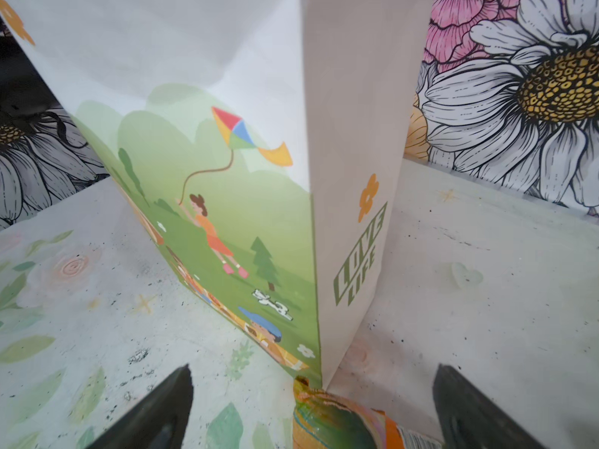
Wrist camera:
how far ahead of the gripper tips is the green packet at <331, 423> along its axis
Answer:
3.1 centimeters from the fingertips.
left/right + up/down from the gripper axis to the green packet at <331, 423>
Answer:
You'd move 1.3 centimeters right and 8.2 centimeters down.
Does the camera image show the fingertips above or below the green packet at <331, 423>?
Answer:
In the camera image, the fingertips are above the green packet at <331, 423>.
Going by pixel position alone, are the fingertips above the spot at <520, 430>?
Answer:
Yes.
